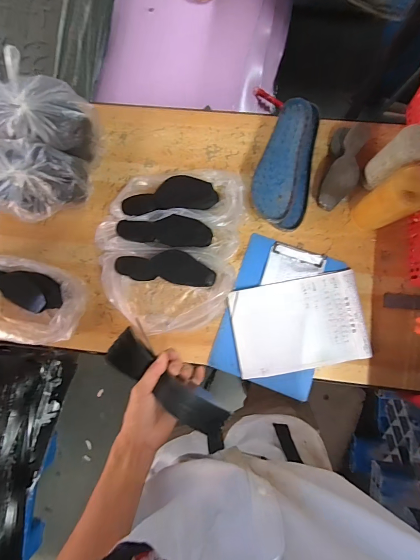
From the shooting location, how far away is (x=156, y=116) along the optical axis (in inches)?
31.03

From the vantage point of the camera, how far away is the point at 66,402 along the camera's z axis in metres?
1.501

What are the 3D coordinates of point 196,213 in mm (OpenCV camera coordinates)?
(-27, -142, 678)

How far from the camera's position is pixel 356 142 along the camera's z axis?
0.691 m

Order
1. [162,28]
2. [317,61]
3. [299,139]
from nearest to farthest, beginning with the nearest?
[299,139] < [162,28] < [317,61]

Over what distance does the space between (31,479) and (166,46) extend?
1790 millimetres

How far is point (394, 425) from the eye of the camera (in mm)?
1232

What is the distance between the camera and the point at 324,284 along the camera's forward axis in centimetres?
71.2

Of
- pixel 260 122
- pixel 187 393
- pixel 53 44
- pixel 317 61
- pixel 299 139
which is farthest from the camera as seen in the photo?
pixel 317 61

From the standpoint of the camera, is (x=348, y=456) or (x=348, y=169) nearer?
(x=348, y=169)

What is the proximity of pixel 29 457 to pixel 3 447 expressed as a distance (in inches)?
5.17

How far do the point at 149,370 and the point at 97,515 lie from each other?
176 millimetres

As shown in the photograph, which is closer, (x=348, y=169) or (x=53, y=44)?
(x=348, y=169)

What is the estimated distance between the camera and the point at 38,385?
124.7cm

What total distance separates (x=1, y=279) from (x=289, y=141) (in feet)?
2.263

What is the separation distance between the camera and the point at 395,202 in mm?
550

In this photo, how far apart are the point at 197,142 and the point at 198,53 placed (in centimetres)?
71.5

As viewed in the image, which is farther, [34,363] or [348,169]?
[34,363]

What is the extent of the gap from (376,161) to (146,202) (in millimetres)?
491

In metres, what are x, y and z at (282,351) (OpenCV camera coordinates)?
(0.162, 0.157, 0.718)

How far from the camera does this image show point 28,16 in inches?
43.22

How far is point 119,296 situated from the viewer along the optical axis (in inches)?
29.18

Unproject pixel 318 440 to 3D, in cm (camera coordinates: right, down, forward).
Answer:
(21.4, 31.4, 64.7)
